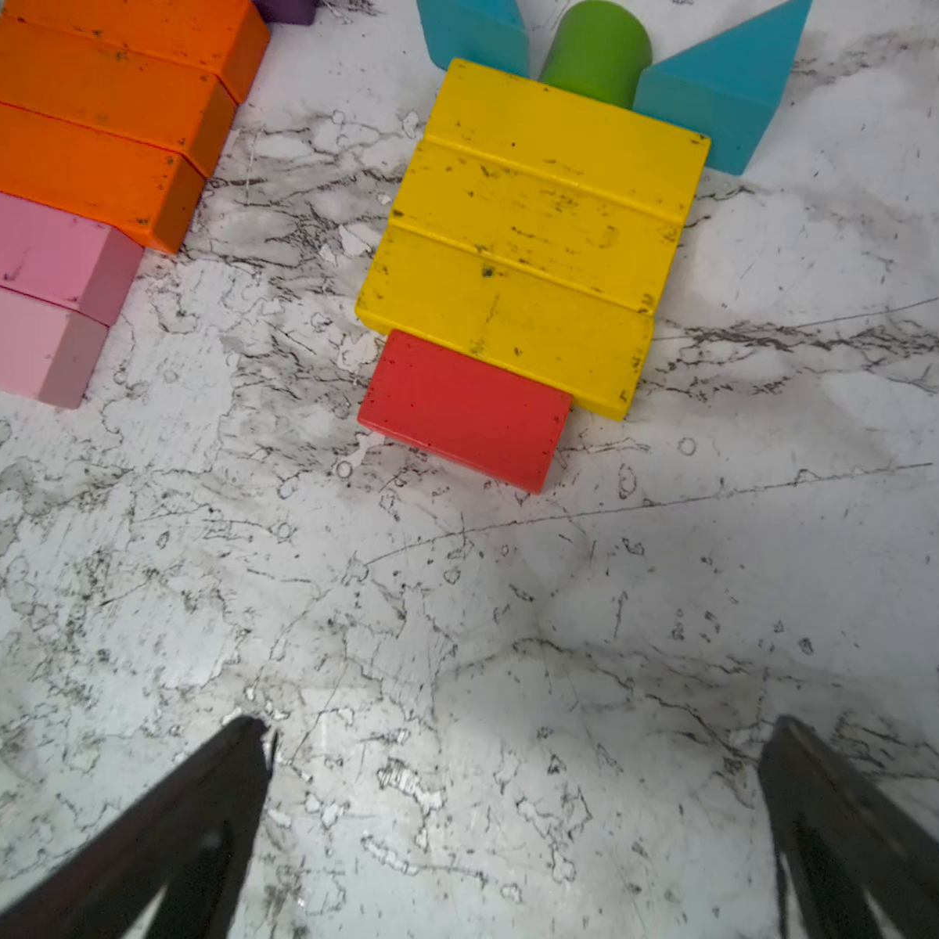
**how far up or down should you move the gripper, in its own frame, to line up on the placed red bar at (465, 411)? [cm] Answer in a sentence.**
The up/down offset of the placed red bar at (465, 411) from the tool axis, in the end effector's frame, is 2.8 cm up.

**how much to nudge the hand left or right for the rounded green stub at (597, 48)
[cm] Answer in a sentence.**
The side offset from the fingertips to the rounded green stub at (597, 48) works out to 2.4 cm right.

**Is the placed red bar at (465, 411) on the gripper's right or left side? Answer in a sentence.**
With the gripper as reference, the placed red bar at (465, 411) sits to the left.

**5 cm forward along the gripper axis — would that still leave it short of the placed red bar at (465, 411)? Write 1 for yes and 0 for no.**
1

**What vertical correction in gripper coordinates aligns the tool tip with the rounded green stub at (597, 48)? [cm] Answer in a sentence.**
The up/down offset of the rounded green stub at (597, 48) from the tool axis, in the gripper's frame, is 12.3 cm up.

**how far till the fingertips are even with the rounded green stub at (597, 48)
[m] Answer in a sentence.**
The fingertips would come level with the rounded green stub at (597, 48) after a forward move of 0.151 m.

